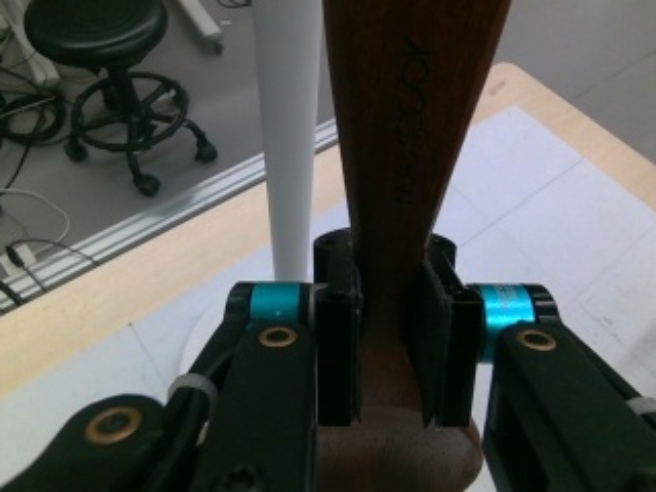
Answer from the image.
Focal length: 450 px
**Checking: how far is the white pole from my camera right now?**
It's about 0.158 metres away.

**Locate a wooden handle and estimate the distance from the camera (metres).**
(411, 132), 0.065 metres

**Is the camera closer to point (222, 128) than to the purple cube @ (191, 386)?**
I can't tell, because I don't see any purple cube.

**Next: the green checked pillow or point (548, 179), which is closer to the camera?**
This photo doesn't show any green checked pillow.

